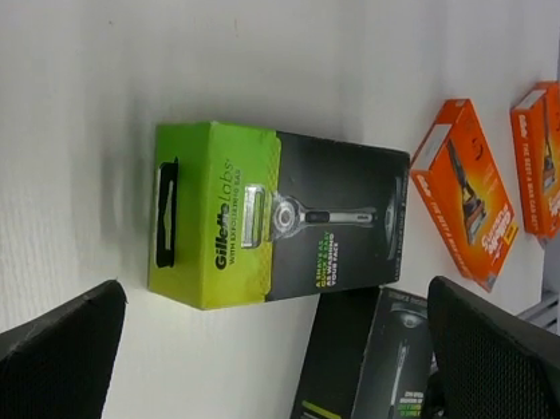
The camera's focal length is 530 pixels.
[request] Does the camera see the spot at pixel (86, 253) at a greater distance than the spot at pixel (365, 216)? Write 1 for yes and 0 for no.
[reply] 0
[request] What's the range from the camera to the spot at pixel (145, 313)?
[reply] ~30 centimetres
[request] How much distance separates the camera from the spot at pixel (127, 216)?
[reply] ~29 centimetres
